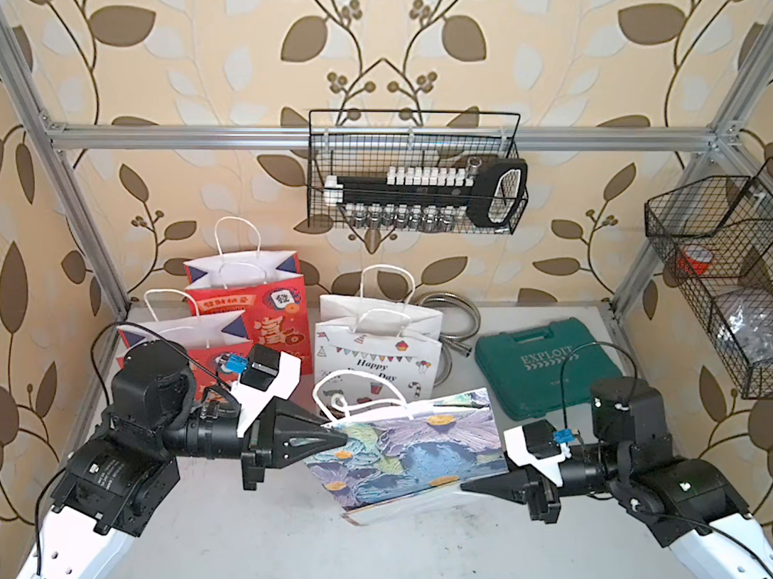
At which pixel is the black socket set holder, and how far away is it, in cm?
(421, 198), 86.3 cm
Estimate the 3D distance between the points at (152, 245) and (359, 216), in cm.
51.0
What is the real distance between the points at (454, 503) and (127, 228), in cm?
86.7
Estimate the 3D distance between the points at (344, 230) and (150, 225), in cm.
40.8
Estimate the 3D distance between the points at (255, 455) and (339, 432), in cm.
9.4
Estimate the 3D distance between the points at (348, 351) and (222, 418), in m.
0.391
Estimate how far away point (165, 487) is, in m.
0.482
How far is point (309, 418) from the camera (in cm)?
52.5
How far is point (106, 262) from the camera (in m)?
1.155
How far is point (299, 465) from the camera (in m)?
0.545
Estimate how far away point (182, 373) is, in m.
0.466
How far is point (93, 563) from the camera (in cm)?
42.3
